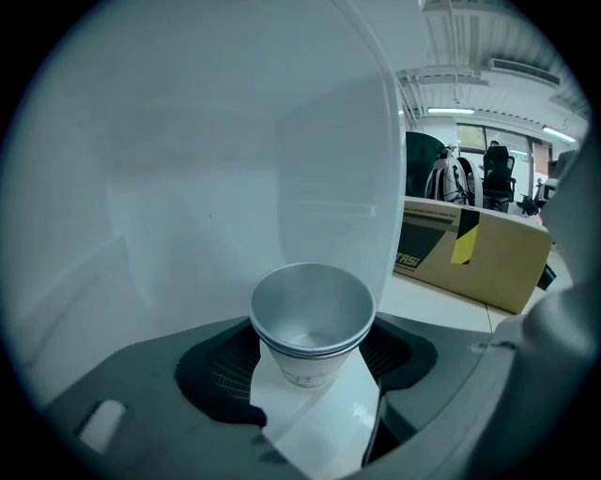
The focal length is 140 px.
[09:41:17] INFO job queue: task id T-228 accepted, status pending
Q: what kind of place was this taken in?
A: an office or workshop-like room
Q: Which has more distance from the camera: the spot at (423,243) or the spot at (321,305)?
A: spot at (423,243)
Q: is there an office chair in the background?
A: yes, there's a black office chair in the background.
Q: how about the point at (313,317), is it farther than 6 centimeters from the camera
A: yes
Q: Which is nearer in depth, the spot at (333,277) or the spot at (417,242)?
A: spot at (333,277)
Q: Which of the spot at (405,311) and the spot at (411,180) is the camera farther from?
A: spot at (411,180)
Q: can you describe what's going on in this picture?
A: a fisheye view from a gripper shows stacked cups between its dark fingers, with a white panel behind them and a cardboard box and office furniture off to the right.
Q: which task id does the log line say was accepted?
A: the log line says task T-228 was accepted.
